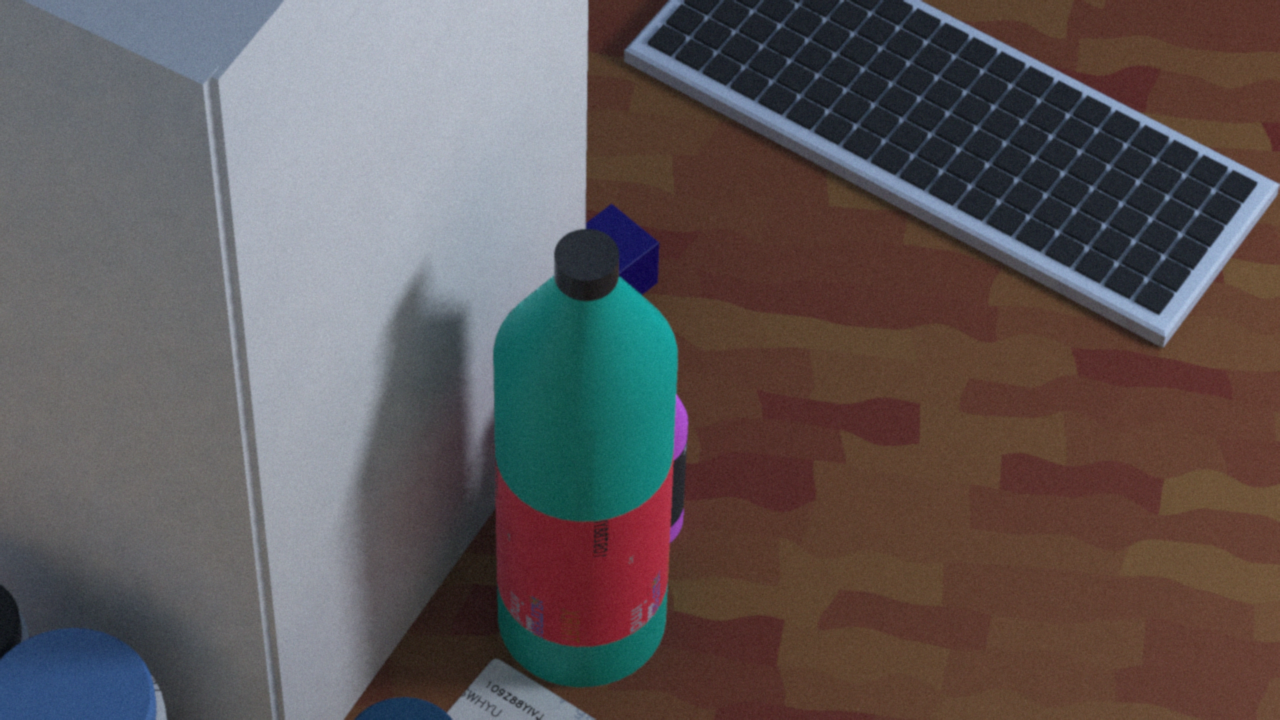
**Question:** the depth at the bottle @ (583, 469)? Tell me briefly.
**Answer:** Somewhere near 6.2 ft.

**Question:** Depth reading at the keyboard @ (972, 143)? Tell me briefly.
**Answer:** About 7.4 ft from the camera.

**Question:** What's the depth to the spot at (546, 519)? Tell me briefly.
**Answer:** About 6.3 ft.

